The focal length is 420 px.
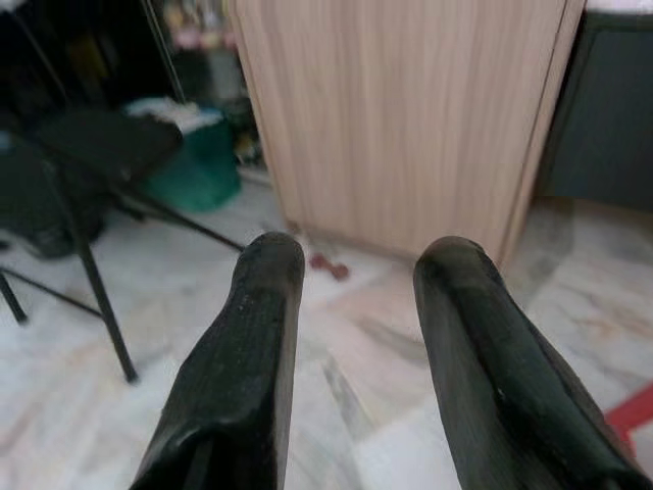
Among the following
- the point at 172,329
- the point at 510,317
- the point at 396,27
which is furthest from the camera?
the point at 172,329

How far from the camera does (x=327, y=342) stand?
94.7cm

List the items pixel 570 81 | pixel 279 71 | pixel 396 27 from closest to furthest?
pixel 396 27 → pixel 570 81 → pixel 279 71

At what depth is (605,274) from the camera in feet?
3.303

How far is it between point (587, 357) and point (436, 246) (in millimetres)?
946

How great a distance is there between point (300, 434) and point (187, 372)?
2.710 ft

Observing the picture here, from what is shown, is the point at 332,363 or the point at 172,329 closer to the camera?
the point at 332,363

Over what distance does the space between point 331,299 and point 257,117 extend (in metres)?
0.462

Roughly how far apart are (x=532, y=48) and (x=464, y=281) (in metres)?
0.629

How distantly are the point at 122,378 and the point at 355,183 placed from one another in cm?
68.1

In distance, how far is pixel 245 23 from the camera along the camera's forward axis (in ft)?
2.577

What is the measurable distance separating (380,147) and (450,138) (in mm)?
146

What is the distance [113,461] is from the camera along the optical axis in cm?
80.7

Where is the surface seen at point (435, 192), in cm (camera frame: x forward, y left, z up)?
(83.3, -20.9, 10.7)

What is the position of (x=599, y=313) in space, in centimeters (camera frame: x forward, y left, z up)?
(93.1, -60.4, -15.2)

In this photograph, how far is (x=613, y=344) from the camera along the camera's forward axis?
0.877 m

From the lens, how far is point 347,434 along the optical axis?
80.0 cm

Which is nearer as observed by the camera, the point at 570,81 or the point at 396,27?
the point at 396,27

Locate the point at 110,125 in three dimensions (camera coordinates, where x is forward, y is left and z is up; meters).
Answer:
(0.927, 0.494, 0.272)

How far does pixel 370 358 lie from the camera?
0.907 metres

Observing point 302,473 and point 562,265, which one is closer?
point 302,473

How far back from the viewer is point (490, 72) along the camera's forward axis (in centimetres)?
62.9

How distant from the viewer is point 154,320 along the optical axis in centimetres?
104.2
